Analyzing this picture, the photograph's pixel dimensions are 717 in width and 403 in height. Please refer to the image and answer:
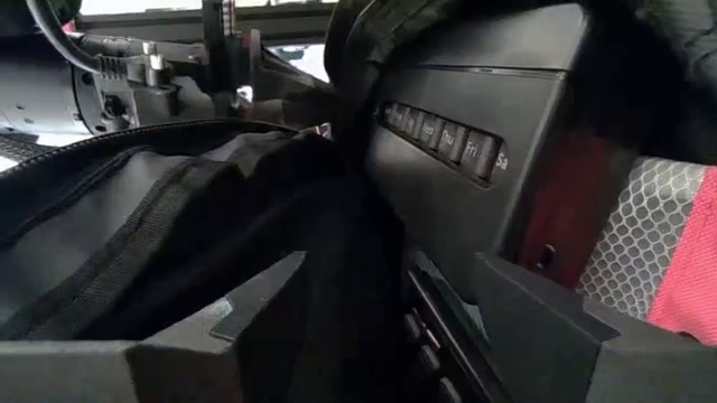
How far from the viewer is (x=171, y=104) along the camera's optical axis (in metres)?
0.175

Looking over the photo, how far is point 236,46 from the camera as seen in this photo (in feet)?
0.682

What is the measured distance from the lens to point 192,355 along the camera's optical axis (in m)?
0.045

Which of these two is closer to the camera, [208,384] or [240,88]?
[208,384]

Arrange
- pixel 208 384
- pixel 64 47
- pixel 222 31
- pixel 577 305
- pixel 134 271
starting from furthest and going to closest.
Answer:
pixel 222 31 → pixel 64 47 → pixel 134 271 → pixel 577 305 → pixel 208 384

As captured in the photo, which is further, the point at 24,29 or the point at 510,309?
the point at 24,29

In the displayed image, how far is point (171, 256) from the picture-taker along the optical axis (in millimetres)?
130

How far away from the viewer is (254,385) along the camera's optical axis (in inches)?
2.53

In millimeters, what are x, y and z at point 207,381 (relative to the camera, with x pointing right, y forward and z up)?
(-21, 49, -24)

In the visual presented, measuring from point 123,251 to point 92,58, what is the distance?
110 millimetres

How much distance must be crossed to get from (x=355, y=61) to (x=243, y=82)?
0.075 metres

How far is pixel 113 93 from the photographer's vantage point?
0.586 ft

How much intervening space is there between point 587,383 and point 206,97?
8.18 inches

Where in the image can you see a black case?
(471, 168)

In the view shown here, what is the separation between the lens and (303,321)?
0.098m

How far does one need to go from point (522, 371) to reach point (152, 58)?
191 mm

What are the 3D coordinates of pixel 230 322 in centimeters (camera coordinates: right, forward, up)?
(-2.3, 6.3, -2.1)

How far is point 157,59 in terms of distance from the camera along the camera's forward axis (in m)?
0.167
